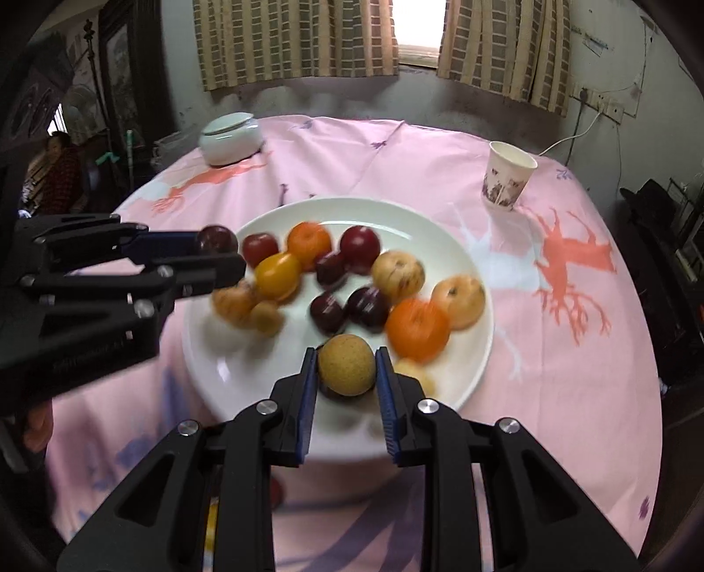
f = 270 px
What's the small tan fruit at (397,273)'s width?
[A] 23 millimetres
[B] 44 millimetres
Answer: [B] 44 millimetres
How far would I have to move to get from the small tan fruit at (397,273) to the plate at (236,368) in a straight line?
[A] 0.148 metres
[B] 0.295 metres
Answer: [A] 0.148 metres
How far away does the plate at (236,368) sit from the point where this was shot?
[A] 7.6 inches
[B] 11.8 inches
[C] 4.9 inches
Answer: [A] 7.6 inches
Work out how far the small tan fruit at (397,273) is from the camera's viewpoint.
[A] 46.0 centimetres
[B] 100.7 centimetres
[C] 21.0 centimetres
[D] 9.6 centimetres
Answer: [C] 21.0 centimetres
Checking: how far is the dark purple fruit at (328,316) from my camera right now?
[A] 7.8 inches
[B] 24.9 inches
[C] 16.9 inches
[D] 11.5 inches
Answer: [A] 7.8 inches
